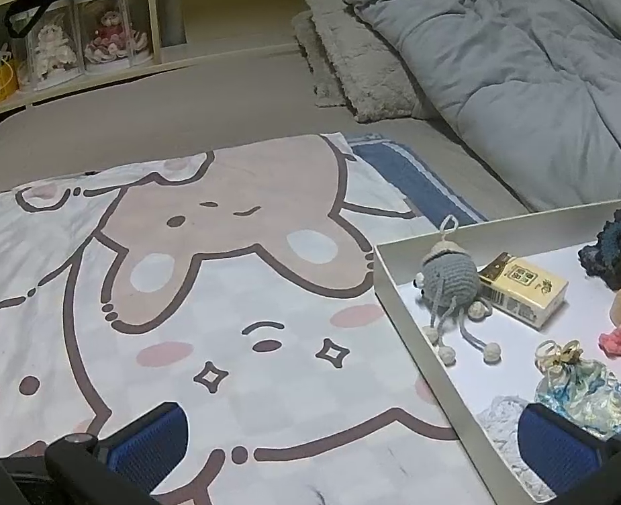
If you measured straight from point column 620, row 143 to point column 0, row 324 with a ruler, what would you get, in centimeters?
Around 74 centimeters.
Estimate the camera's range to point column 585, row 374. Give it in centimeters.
33 centimeters from the camera.
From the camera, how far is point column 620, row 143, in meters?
Close to 0.52 meters.
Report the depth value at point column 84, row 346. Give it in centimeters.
Roughly 41 centimeters from the viewpoint.
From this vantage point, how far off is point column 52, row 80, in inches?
Looks like 44 inches.
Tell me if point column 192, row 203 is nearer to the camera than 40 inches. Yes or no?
yes
